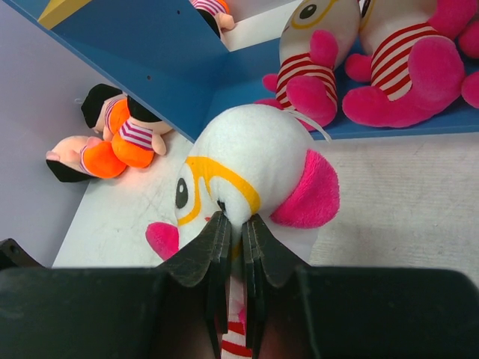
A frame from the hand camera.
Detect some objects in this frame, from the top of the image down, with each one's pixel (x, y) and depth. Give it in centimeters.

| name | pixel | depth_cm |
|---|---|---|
| blue box | [162, 53] | 43.3 |
| orange black plush doll | [104, 109] | 63.5 |
| orange black plush doll | [135, 143] | 53.0 |
| orange black plush doll | [74, 158] | 58.9 |

